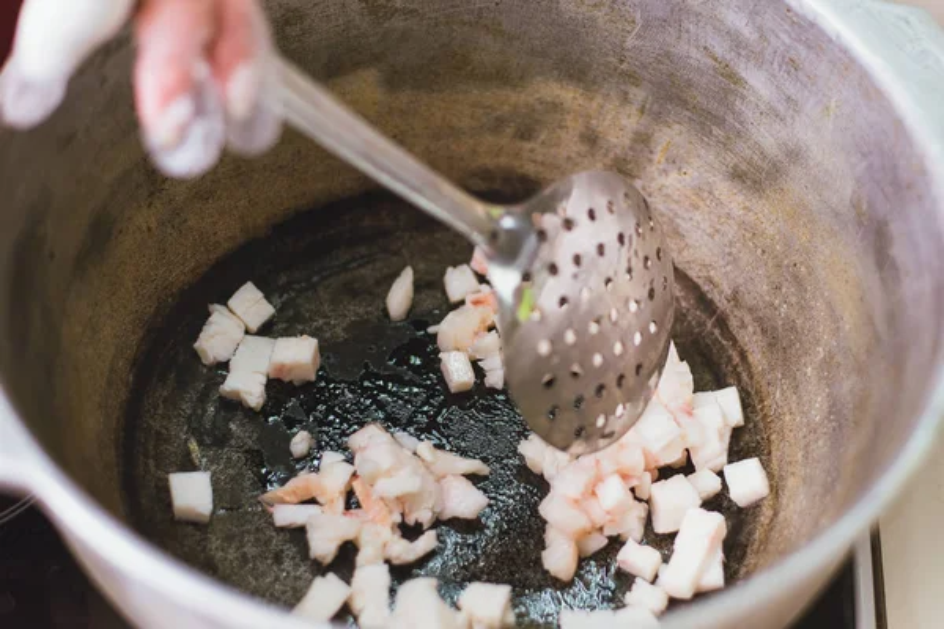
Input: For a two-finger grasp, how wide is the spoon handle?
Output: 0.5 inches
Input: distance camera the diced pork fat cube seen at column 693, row 552
Output: 21.8 inches
Input: In the real world, how wide is the diced pork fat cube seen at column 693, row 552?
Output: 0.6 inches
Input: Guess the length of the diced pork fat cube seen at column 693, row 552.
Output: 1.4 inches
Input: Where along the depth axis is the spoon handle, counting from the camera?
Output: 19.0 inches
